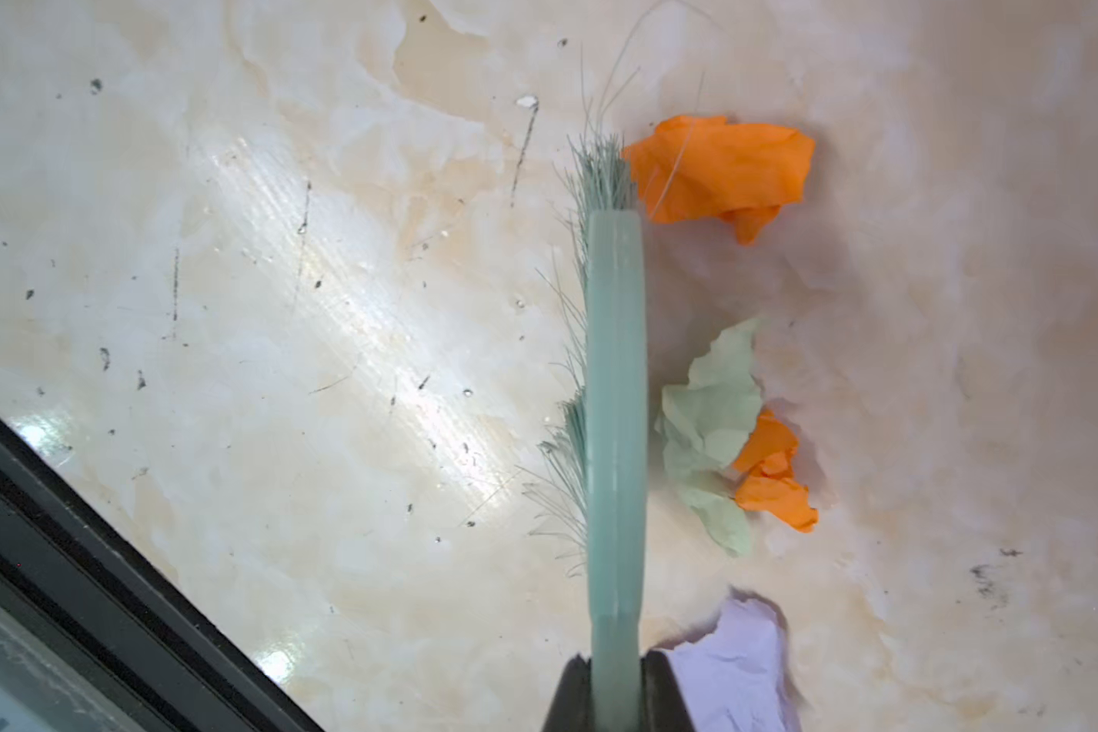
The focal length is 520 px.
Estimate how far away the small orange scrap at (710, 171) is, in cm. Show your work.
Real span ≈ 6.0 cm
Opposite edges: (624, 150), (802, 195)
Apparent span = sqrt((802 - 624)^2 + (195 - 150)^2) = 184 px
Depth = focal length * real span / apparent span = 520 * 6.0 / 184 = 17.0 cm
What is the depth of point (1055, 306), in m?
0.20
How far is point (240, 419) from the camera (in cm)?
20.6
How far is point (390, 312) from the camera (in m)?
0.20
